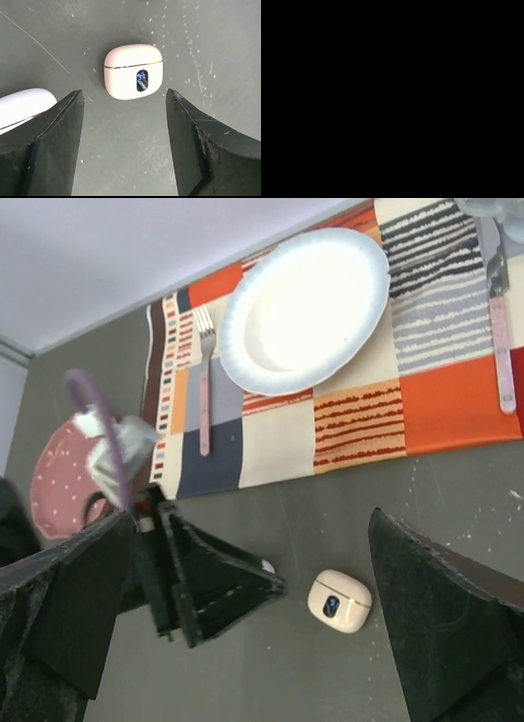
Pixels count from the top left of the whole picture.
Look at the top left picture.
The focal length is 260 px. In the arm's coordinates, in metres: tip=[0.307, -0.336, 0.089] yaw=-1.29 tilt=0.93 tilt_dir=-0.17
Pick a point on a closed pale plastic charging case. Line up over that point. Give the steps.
Closed pale plastic charging case: at (133, 72)
Where the gripper would land: (83, 83)
Error right in the picture ≈ 0.033 m
Error up in the picture ≈ 0.009 m
Picture right, in the arm's axes = (cos(yaw), sin(yaw)) = (cos(-1.29), sin(-1.29)) = (0.277, -0.961)
Picture up, in the arm's axes = (-sin(yaw), cos(yaw)) = (0.961, 0.277)
Move = error right × picture right + error up × picture up = 0.033 × (0.277, -0.961) + 0.009 × (0.961, 0.277) = (0.018, -0.029) m
New position = tip + move = (0.307, -0.336) + (0.018, -0.029) = (0.325, -0.365) m
Distance to move = √(0.018² + (-0.029)²) = 0.034 m
Lined up before moving (within 0.02 m)? 0.034 ≥ 0.02, so no
